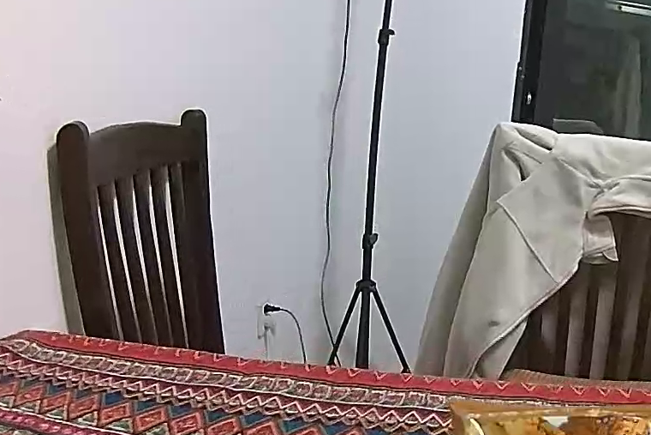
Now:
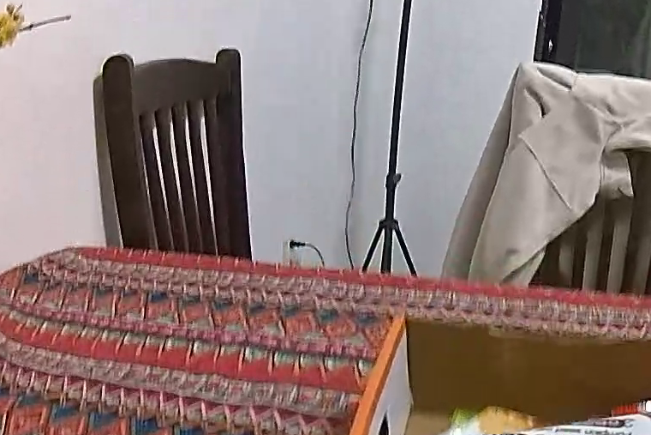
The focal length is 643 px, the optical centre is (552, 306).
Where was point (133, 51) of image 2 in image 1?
[88, 118]
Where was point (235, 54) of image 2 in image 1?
[200, 115]
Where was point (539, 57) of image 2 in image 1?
[517, 112]
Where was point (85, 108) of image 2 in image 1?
[38, 178]
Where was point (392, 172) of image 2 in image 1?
[369, 231]
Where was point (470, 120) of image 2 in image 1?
[448, 177]
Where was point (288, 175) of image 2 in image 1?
[260, 239]
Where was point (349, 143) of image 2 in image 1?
[324, 203]
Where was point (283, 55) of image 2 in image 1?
[253, 114]
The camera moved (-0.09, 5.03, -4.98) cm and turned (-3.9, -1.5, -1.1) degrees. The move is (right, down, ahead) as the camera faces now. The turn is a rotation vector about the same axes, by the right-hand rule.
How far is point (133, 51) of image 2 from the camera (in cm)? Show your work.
Same point in image 1: (88, 118)
Lens distortion: too large to triangulate
Estimated depth ≈ 69.9 cm
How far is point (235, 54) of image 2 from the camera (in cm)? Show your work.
Same point in image 1: (200, 115)
Lens distortion: too large to triangulate
Estimated depth ≈ 97.4 cm
